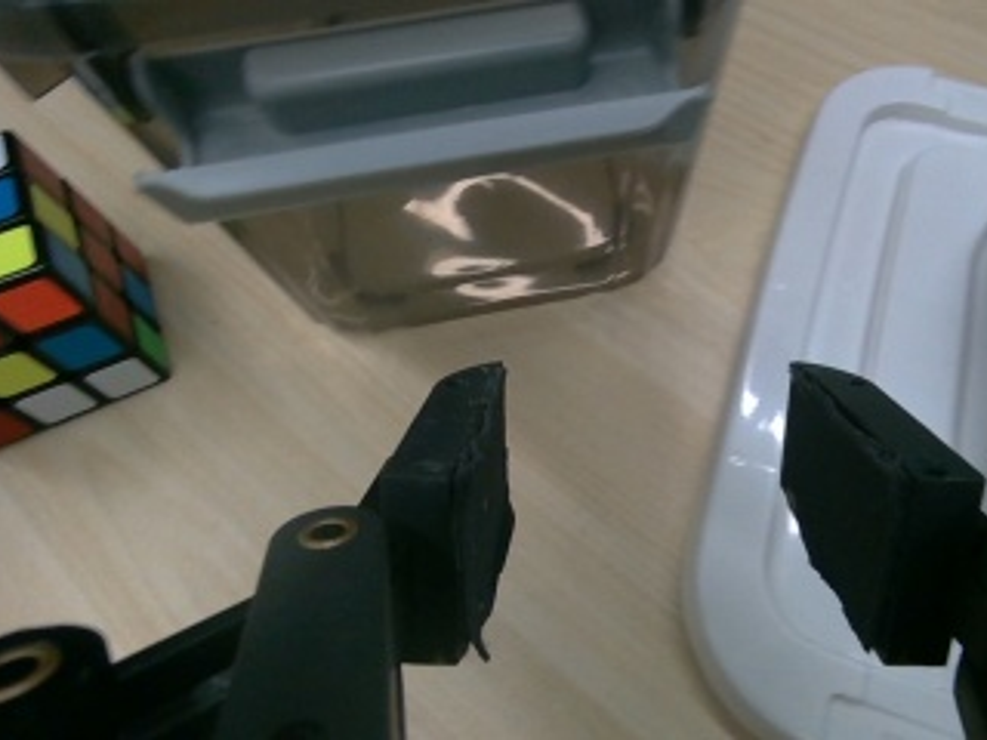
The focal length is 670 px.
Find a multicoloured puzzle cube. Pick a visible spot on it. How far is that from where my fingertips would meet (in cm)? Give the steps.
Where the fingertips would meet: pixel (640, 408), depth ≈ 11.2 cm
Multicoloured puzzle cube: pixel (50, 346), depth ≈ 17.9 cm
Forward = object depth − fingertip depth = 17.9 − 11.2 = 6.7 cm
Right of the fingertips ≈ -15.3 cm
Down from the fingertips ≈ -1.3 cm
Straight-line distance = √(forward² + right² + down²) = √(6.7² + (-15.3)² + (-1.3)²) = 16.8 cm
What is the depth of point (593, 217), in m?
0.18
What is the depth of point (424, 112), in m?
0.12
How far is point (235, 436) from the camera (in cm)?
20.2
